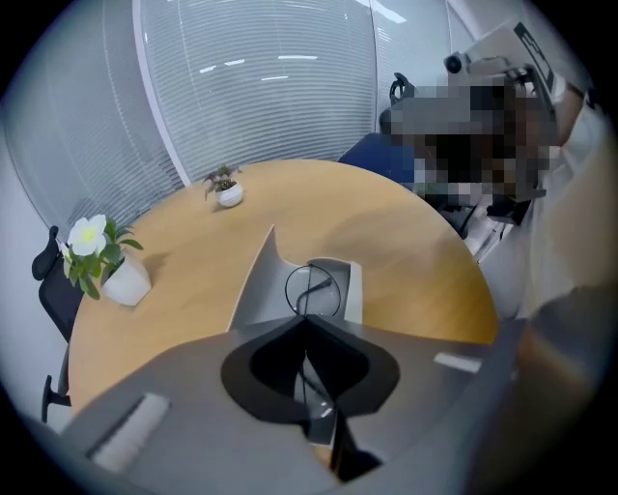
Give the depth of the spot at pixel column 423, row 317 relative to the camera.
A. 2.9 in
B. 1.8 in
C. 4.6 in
C
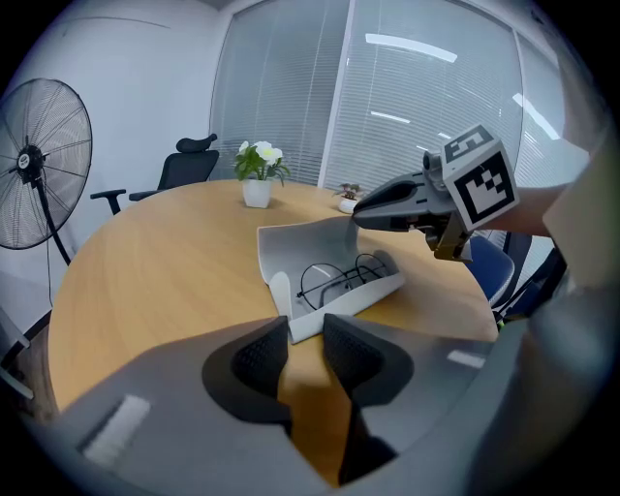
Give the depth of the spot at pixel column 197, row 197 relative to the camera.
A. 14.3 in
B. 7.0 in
A
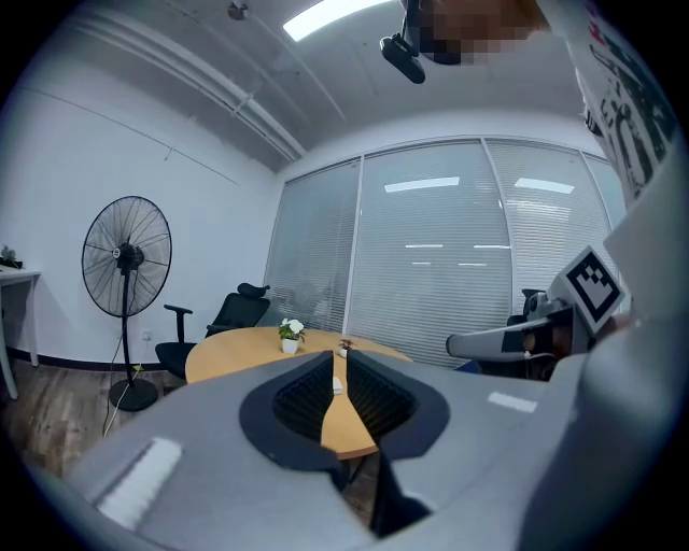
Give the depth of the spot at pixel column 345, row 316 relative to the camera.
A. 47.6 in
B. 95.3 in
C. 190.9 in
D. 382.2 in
A
